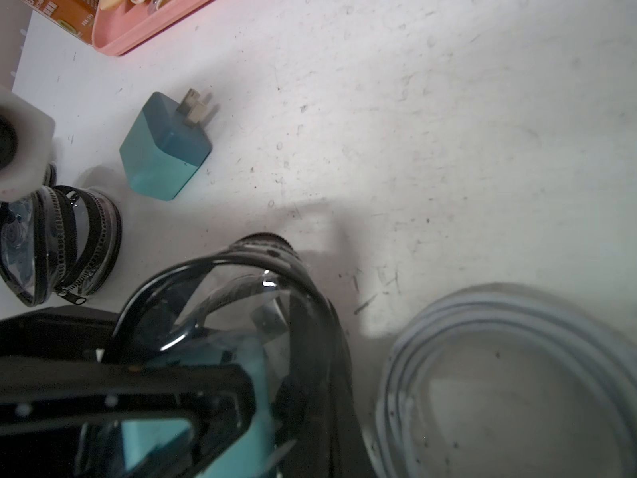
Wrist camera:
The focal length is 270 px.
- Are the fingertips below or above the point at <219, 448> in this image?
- Above.
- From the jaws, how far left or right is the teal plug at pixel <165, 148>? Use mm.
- Left by 91 mm.
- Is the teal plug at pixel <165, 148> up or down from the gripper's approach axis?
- Up.
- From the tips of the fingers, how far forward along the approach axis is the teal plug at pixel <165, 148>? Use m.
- About 0.088 m.
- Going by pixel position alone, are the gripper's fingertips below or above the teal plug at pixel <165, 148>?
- Below.
